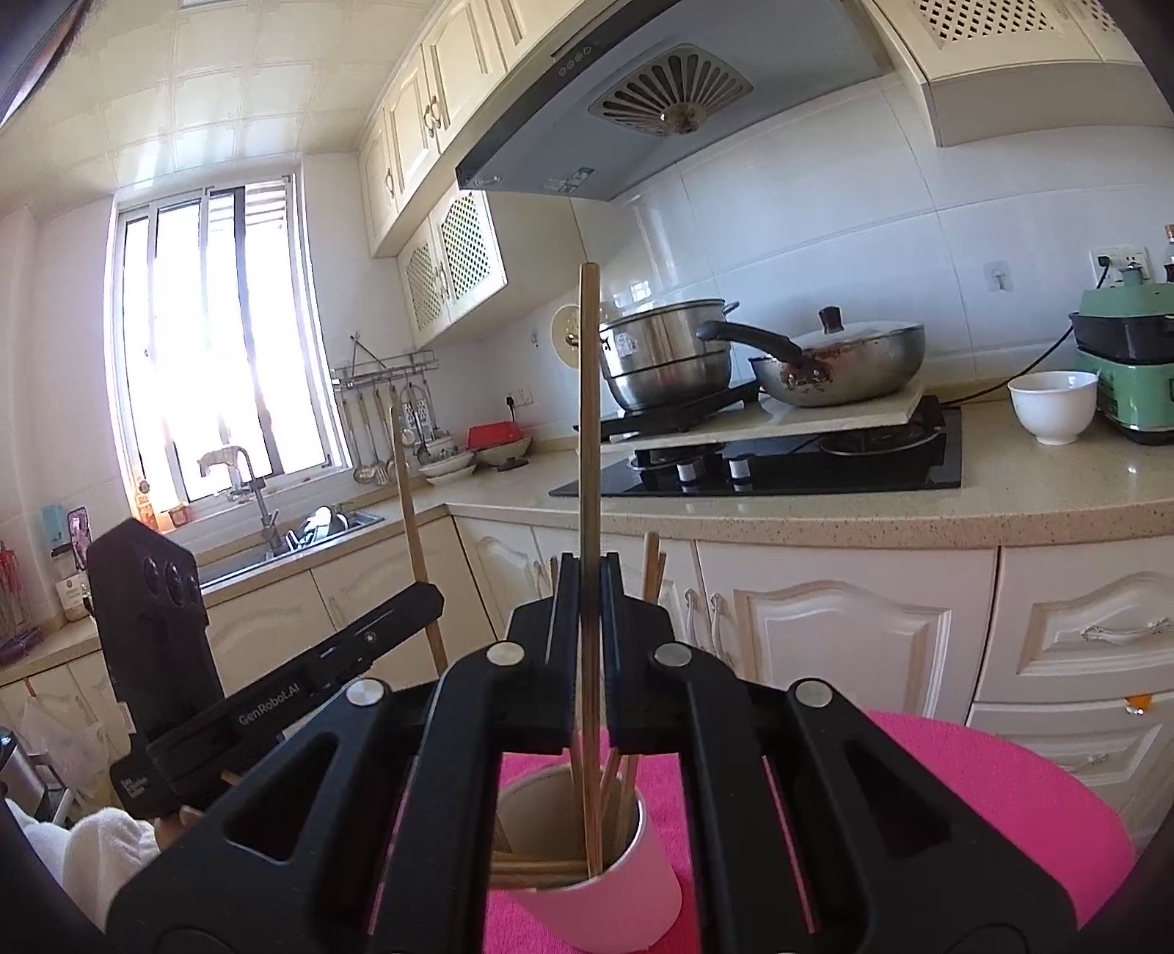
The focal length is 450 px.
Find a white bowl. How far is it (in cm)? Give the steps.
Position in the image: (495, 455)
Edge pixels: (479, 461), (529, 445)
Size in the image = √((529 - 479)² + (461 - 445)²) = 52 px
Physical size ≈ 20.6 cm
Distance from the camera = focal length × physical size / size in the image = 450 × 20.6 / 52 = 178.3 cm
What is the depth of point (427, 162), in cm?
112.3
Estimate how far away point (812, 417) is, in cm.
59.1
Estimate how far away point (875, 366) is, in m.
0.54
